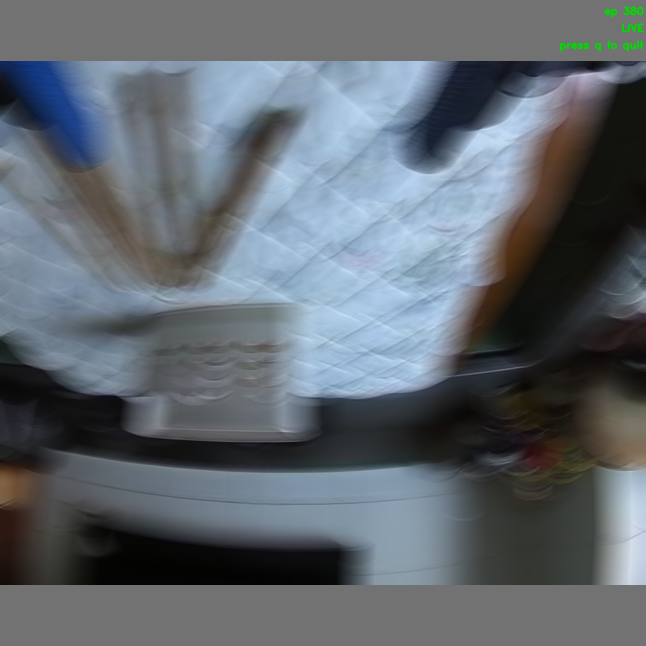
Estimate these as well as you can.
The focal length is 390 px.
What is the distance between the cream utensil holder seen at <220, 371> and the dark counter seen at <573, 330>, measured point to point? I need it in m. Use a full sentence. Measured in 3D, the distance from the cream utensil holder seen at <220, 371> to the dark counter seen at <573, 330> is 0.630 m.
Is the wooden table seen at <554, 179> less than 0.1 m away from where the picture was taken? no
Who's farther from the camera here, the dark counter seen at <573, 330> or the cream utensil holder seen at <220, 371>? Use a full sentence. Out of the dark counter seen at <573, 330> and the cream utensil holder seen at <220, 371>, the one further from the camera is the dark counter.
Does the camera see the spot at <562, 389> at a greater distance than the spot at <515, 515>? no
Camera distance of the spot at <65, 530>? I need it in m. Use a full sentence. Judging by eye, the spot at <65, 530> is 1.063 m from the camera.
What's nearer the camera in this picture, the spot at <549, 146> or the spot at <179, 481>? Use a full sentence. Comparing the spot at <549, 146> and the spot at <179, 481>, the smaller distance from the camera belongs to the spot at <549, 146>.
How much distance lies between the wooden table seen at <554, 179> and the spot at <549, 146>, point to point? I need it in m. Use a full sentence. Going straight from the wooden table seen at <554, 179> to the spot at <549, 146> covers 0.043 m.
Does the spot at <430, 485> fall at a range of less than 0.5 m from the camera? no
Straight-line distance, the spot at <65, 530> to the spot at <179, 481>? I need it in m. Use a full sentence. Taking depth into account, the spot at <65, 530> and the spot at <179, 481> are 0.522 m apart.
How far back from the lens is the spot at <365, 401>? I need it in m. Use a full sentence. In this image, the depth of the spot at <365, 401> is roughly 0.893 m.
